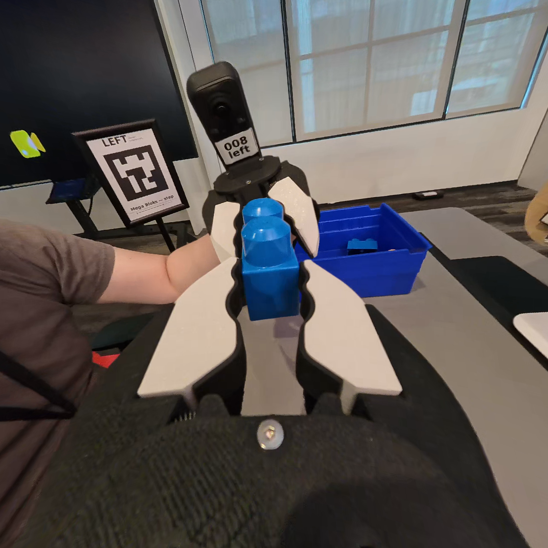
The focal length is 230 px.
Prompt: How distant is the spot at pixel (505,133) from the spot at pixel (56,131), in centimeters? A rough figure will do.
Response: 383

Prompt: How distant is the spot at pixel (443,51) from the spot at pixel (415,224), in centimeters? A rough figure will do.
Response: 271

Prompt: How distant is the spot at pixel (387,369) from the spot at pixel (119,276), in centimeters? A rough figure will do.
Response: 45

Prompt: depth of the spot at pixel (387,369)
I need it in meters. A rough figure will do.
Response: 0.07

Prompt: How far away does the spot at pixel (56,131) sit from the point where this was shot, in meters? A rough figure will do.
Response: 1.29

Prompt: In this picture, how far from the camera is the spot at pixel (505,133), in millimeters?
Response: 2377

